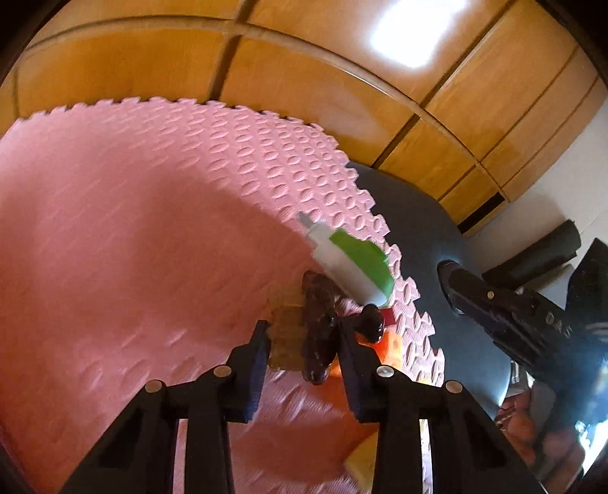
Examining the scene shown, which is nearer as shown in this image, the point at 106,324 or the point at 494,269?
the point at 106,324

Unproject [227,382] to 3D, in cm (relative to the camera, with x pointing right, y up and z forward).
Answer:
(-2.6, -4.1, 7.0)

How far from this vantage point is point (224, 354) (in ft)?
0.43

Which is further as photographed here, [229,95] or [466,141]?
[466,141]

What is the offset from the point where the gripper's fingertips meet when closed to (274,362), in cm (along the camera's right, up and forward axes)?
(-1.4, -1.3, -2.3)

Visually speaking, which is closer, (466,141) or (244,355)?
(244,355)

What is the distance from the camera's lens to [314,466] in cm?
11.2

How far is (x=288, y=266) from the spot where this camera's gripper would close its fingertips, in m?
0.07

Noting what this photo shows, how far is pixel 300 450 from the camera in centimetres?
11.6

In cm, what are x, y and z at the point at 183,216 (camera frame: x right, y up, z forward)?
(-9.4, 3.8, 16.6)

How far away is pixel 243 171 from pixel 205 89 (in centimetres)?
19.0

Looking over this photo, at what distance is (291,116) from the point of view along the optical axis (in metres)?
0.35

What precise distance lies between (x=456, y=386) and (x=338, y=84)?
42.3 centimetres

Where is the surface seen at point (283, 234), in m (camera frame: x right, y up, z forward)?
(-0.016, 0.027, 0.204)

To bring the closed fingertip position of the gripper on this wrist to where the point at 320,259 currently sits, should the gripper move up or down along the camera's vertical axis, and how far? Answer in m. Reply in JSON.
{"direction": "up", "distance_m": 0.038}

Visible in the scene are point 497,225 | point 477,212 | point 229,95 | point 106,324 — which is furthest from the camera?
point 497,225

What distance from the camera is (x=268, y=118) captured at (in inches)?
12.16

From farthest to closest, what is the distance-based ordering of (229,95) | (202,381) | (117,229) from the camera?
(229,95) → (117,229) → (202,381)

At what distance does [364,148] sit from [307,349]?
472mm

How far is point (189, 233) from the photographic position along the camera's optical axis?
162 millimetres

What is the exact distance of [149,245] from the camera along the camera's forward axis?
141 millimetres

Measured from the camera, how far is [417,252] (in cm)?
34.8

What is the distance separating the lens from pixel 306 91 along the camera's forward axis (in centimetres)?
30.7

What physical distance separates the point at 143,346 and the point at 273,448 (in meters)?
0.10

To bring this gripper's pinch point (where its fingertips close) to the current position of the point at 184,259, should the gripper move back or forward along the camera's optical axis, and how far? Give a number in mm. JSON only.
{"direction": "forward", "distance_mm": 20}

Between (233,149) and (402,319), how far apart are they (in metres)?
0.26
